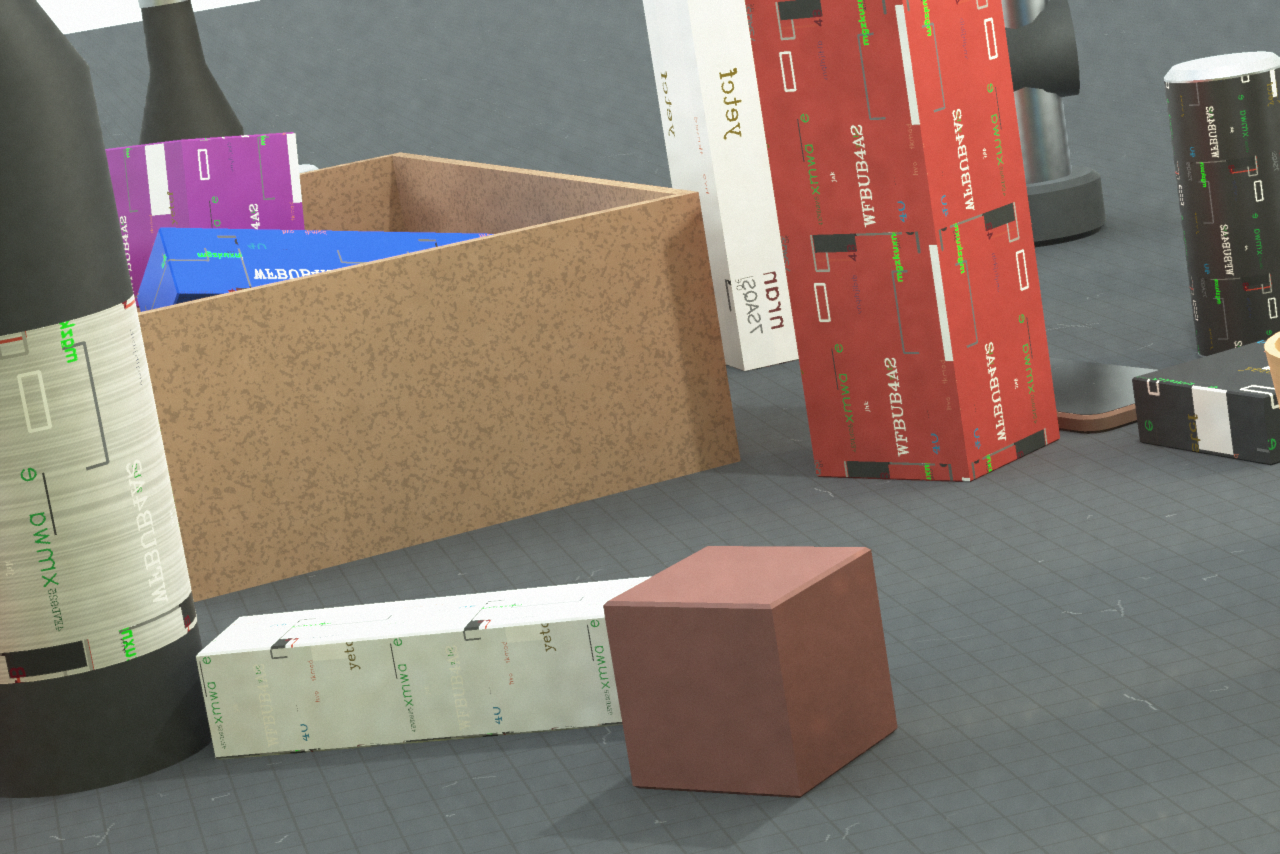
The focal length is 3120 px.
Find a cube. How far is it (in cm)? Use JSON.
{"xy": [751, 669], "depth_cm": 91.2}
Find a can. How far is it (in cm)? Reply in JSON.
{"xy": [1229, 193], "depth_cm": 136.8}
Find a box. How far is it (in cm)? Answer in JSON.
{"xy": [412, 671], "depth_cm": 102.4}
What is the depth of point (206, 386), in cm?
126.2
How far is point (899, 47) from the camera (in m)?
1.226
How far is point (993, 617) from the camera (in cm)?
106.7
